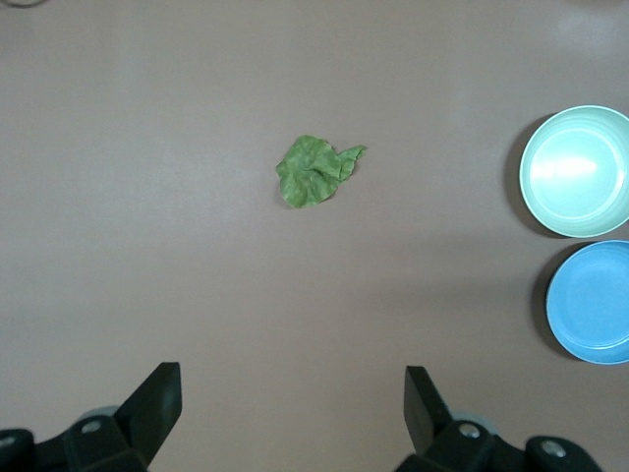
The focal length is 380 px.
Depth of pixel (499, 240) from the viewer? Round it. 0.60 m
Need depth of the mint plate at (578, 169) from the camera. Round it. 0.59 m
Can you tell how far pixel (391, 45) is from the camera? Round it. 0.58 m
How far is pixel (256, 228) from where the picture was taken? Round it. 0.60 m
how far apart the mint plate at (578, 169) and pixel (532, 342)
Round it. 0.28 m
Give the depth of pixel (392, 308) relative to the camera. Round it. 0.61 m
